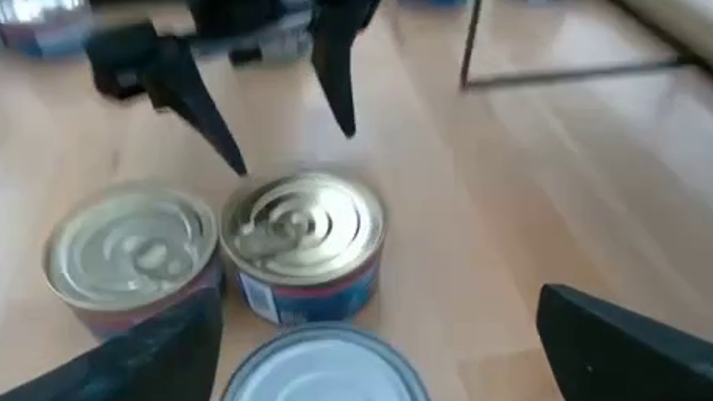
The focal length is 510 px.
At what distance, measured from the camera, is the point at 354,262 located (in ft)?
0.80

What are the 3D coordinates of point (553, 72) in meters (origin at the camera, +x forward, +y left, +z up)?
(0.443, -0.165, 0.107)

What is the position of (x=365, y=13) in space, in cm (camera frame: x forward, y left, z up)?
(33.9, -0.5, 12.2)

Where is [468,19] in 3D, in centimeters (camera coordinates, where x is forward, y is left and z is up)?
(51.2, -10.9, 17.6)

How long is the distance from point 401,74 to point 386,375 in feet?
0.94

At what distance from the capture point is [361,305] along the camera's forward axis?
264 millimetres

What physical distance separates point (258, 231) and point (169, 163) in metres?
0.12

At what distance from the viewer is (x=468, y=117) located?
39.3 cm

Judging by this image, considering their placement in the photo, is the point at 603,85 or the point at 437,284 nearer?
the point at 437,284

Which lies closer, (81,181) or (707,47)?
(81,181)

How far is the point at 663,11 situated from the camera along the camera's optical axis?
511 millimetres

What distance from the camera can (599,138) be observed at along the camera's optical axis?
1.237 ft

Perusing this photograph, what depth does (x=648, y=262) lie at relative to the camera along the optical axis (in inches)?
11.57

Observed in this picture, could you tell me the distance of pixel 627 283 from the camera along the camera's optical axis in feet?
0.93

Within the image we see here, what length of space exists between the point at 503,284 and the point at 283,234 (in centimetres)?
12.3

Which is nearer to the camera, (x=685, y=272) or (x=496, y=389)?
(x=496, y=389)

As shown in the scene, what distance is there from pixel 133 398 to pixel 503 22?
1.680 feet

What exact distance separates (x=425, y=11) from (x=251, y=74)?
0.20m

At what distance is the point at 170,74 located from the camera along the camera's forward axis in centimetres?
28.8

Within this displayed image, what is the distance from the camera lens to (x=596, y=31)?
496 mm

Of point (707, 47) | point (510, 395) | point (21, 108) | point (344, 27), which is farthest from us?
point (707, 47)

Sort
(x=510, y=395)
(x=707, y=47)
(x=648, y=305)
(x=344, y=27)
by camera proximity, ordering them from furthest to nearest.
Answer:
(x=707, y=47)
(x=344, y=27)
(x=648, y=305)
(x=510, y=395)

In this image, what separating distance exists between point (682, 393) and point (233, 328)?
0.22 meters
